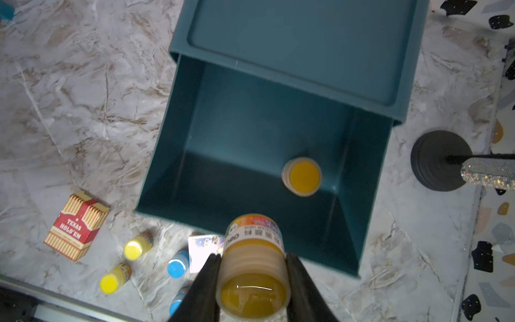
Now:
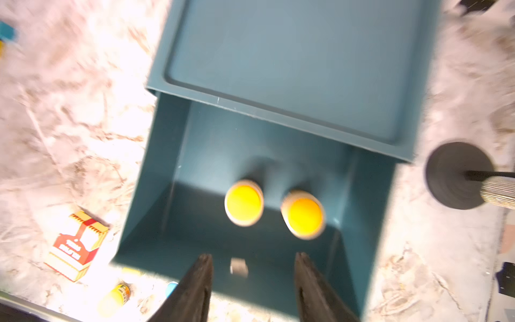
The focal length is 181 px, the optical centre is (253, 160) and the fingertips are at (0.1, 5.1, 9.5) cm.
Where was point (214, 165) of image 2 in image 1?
[223, 136]
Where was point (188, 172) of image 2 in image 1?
[199, 142]
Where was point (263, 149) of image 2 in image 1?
[268, 122]
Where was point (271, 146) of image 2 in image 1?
[275, 119]
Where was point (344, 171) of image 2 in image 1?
[341, 142]
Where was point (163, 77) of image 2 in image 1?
[187, 41]
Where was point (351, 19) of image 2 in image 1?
out of view
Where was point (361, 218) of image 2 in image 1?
[358, 181]
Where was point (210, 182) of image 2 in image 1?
[219, 151]
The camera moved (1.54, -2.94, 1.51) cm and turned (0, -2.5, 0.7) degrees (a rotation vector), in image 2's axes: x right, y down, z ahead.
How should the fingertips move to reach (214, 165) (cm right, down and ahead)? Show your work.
Same point in image 1: (223, 136)
Lens distortion: small, but non-square pixels can throw off triangulation
Estimated depth: about 18.7 cm
Right of the camera = (x - centre x) * depth / focal length = (214 - 253) * 18.7 / 181 = -4.0 cm
Down from the camera = (y - centre y) * depth / focal length = (165 - 160) * 18.7 / 181 = 0.5 cm
Offset = (right, down, depth) - fingertips = (-4.0, 0.5, 18.7) - (0.1, 5.1, 9.5) = (-4.1, -4.6, 9.2) cm
Between the fingers? no
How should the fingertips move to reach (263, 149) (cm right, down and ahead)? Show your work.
Same point in image 1: (268, 122)
Lens distortion: small
Without the rotation = (268, 122) rotated by (0, 2.5, -0.7) degrees = (276, 122)
Shift in y = 122 - 149 = -27 px
Pixels from centre = 122 - 160 = -38 px
Depth = (focal length * move down - pixels from centre * move ahead) / shift = (181 * (-2.94) - (-38) * 1.51) / (-27) = (-532.14 - (-57.38)) / (-27) = -474.76 / (-27) = 17.6 cm
Right of the camera = (x - centre x) * depth / focal length = (263 - 253) * 17.6 / 181 = 1.0 cm
Down from the camera = (y - centre y) * depth / focal length = (149 - 160) * 17.6 / 181 = -1.1 cm
Offset = (right, down, depth) - fingertips = (1.0, -1.1, 17.6) - (0.1, 5.1, 9.5) = (0.9, -6.2, 8.1) cm
Between the fingers? no
